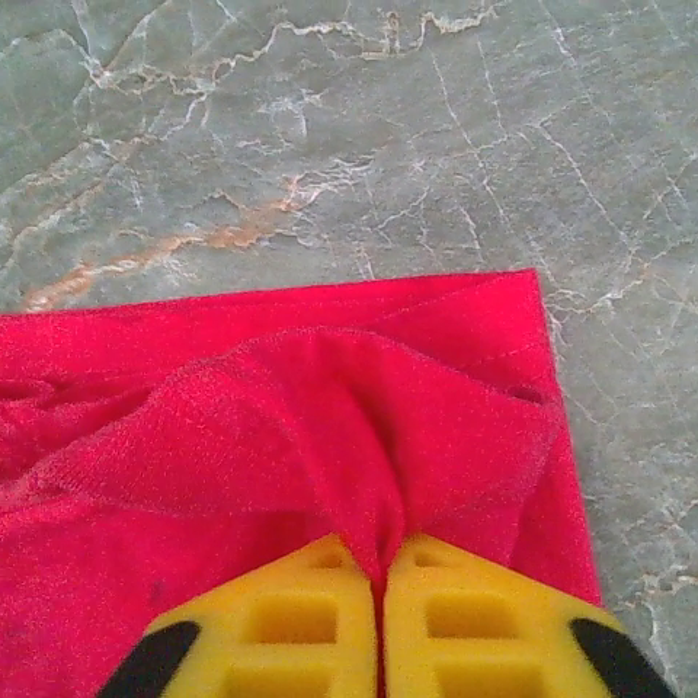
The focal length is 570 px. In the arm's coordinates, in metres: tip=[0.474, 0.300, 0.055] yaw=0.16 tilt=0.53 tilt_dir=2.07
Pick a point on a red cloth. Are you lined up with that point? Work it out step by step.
Red cloth: at (115, 458)
Where the gripper would land: (410, 511)
Offset right in the picture: about -0.059 m
Offset up in the picture: about 0.013 m
Picture right, in the arm's axes = (cos(yaw), sin(yaw)) = (cos(0.16), sin(0.16)) = (0.987, 0.159)
Picture up, in the arm's axes = (-sin(yaw), cos(yaw)) = (-0.159, 0.987)
Move = offset right * picture right + offset up * picture up = -0.059 * (0.987, 0.159) + 0.013 * (-0.159, 0.987) = (-0.060, 0.003) m
Target = tip + move = (0.474, 0.300) + (-0.060, 0.003) = (0.414, 0.303) m
Length of the move = sqrt((-0.060)^2 + 0.003^2) = 0.060 m
Lined up (within 0.02 m)? 0.060 >= 0.02, so no
